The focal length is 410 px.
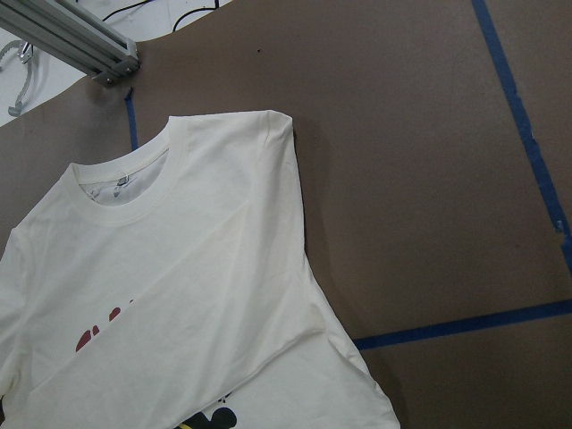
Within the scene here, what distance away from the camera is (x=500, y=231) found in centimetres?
33.5

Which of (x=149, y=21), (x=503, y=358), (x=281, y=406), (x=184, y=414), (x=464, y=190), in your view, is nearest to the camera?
(x=503, y=358)

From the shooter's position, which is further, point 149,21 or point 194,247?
point 149,21

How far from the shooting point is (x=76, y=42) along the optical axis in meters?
0.457

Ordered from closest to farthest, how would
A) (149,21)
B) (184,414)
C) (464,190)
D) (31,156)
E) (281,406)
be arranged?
(464,190) → (281,406) → (184,414) → (31,156) → (149,21)

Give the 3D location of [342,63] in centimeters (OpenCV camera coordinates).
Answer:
(5.6, -15.1, 41.6)

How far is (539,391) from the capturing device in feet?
1.009

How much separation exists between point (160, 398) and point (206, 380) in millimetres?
62

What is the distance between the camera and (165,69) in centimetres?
50.9

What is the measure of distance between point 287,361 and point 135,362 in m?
0.183

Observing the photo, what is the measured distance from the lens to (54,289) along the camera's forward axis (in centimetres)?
52.7

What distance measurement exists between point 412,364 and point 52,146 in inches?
21.01

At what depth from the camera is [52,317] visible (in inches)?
20.50

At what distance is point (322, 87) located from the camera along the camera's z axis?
42.1 cm

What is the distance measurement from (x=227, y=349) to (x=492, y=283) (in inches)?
9.87

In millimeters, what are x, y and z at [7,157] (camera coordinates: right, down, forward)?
(-414, -82, 610)

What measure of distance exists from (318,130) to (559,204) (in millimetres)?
218

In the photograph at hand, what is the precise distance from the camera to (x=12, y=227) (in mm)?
582

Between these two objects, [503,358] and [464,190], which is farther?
[464,190]

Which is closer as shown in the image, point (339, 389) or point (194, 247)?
point (339, 389)

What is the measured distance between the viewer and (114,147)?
1.719 feet

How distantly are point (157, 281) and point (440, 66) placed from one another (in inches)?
14.34

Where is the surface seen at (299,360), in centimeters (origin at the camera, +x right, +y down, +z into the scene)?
(1.2, 13.6, 38.2)
